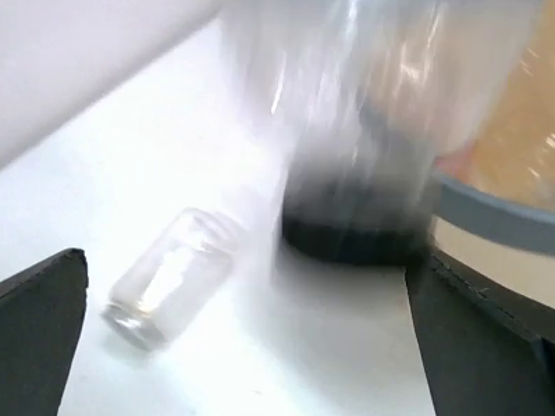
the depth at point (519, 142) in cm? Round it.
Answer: From the look of it, point (519, 142) is 49 cm from the camera.
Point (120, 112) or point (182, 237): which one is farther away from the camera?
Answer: Out of point (120, 112) and point (182, 237), the one further from the camera is point (120, 112).
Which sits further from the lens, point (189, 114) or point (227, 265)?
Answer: Ranking point (227, 265) and point (189, 114) by depth, the farther comes out as point (189, 114).
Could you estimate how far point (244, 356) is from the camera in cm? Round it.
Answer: Seen from the camera, point (244, 356) lies at a depth of 49 cm.
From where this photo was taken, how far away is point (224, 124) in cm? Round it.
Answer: The range from the camera to point (224, 124) is 68 cm.
